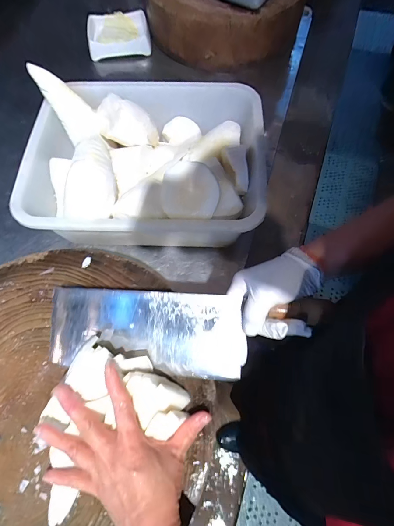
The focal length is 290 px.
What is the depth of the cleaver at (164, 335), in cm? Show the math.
Opposite edges: (52, 326), (248, 339)
Real size ≈ 25.2 cm
Apparent size = √((248 − 52)² + (339 − 326)²) = 196 px
Distance from the camera = focal length × real size ÷ apparent size = 290 × 25.2 ÷ 196 = 37.3 cm
